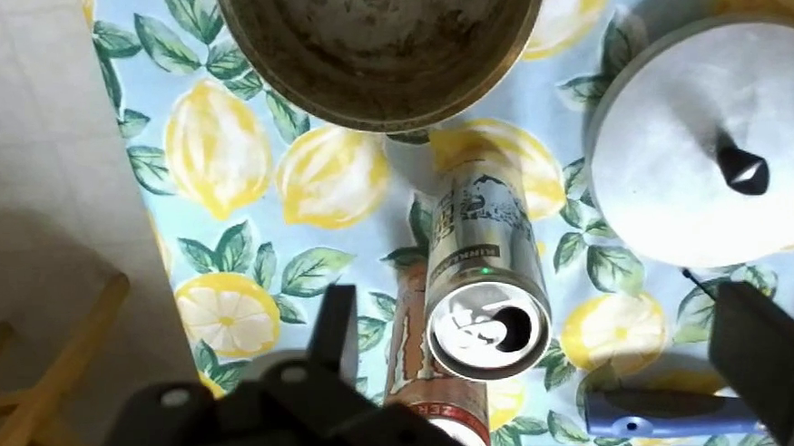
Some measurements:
how wide the upright silver metal can at pixel 488,255 is?
A. 30 millimeters
B. 52 millimeters
Answer: B.
How far does the lemon-print-covered table at pixel 327,174 sit from the reddish-brown can at pixel 410,369?
A. 144 millimeters
B. 66 millimeters
Answer: A.
Between the reddish-brown can at pixel 410,369 and the lemon-print-covered table at pixel 327,174, what's closest to the camera?
A. the reddish-brown can
B. the lemon-print-covered table
Answer: A.
